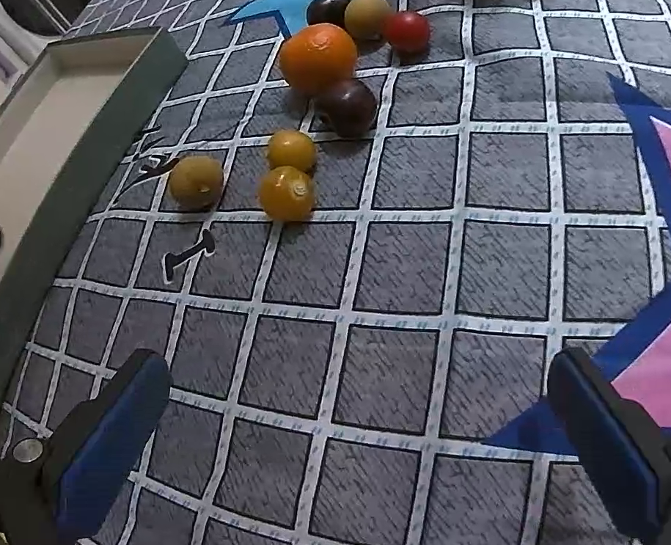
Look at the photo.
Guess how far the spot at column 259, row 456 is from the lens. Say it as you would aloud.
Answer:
sixteen centimetres
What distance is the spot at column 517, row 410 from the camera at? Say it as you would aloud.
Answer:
fourteen centimetres
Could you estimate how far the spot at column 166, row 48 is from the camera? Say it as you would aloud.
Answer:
twenty-six centimetres
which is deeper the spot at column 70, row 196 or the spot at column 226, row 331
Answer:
the spot at column 70, row 196
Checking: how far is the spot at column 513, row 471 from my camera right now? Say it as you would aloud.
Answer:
thirteen centimetres
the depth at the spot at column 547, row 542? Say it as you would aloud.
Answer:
eleven centimetres
